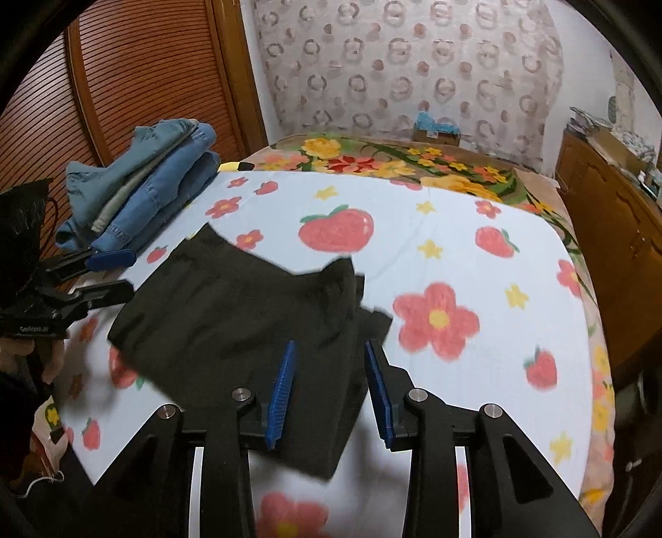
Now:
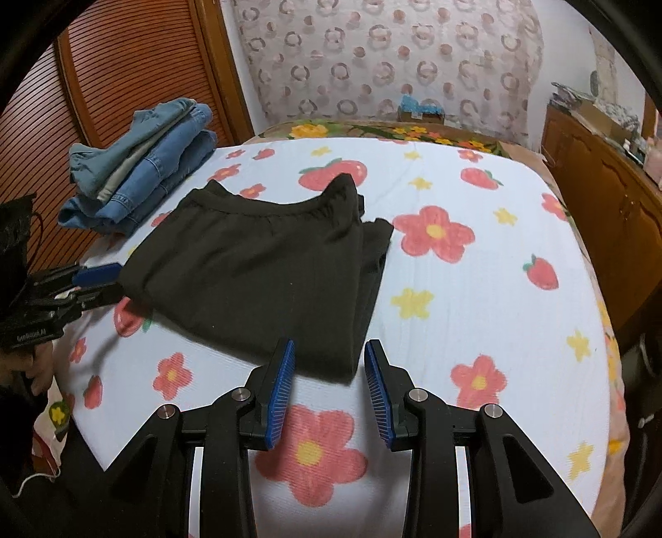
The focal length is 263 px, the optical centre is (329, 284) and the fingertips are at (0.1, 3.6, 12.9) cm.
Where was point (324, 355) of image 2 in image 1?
[306, 462]
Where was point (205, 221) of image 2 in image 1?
[196, 281]
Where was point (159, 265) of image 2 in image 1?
[149, 327]
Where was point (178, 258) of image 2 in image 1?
[167, 323]
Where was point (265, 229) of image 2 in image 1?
[256, 305]
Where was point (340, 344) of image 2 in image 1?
[319, 457]
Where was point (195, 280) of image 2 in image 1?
[182, 354]
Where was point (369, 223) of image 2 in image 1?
[367, 315]
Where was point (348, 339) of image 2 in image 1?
[328, 457]
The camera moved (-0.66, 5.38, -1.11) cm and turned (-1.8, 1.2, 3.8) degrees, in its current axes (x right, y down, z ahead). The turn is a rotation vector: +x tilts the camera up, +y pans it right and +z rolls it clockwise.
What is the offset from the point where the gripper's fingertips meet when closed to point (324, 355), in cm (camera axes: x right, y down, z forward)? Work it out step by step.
In image 1: (306, 462)
Lens distortion: too large to triangulate
Depth: about 13.2 cm
Right of the camera = (x - centre x) * depth / focal length = (324 - 329) * 13.2 / 263 = -0.3 cm
Down from the camera = (y - centre y) * depth / focal length = (355 - 284) * 13.2 / 263 = 3.6 cm
From the fingertips = (right, down, depth) - fingertips = (-0.3, 3.6, 13.2) - (0.1, 3.6, 12.9) = (-0.4, 0.0, 0.3) cm
If I closed now, would that point be between the fingertips? yes
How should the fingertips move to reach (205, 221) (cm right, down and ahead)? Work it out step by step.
In image 1: (196, 281)
Lens distortion: too large to triangulate
Depth: about 21.6 cm
Right of the camera: about -11.4 cm
Down from the camera: about -5.8 cm
From the fingertips = (right, down, depth) - fingertips = (-11.4, -5.8, 21.6) - (0.1, 3.6, 12.9) = (-11.5, -9.4, 8.7) cm
If I closed now, would that point be between the fingertips? no
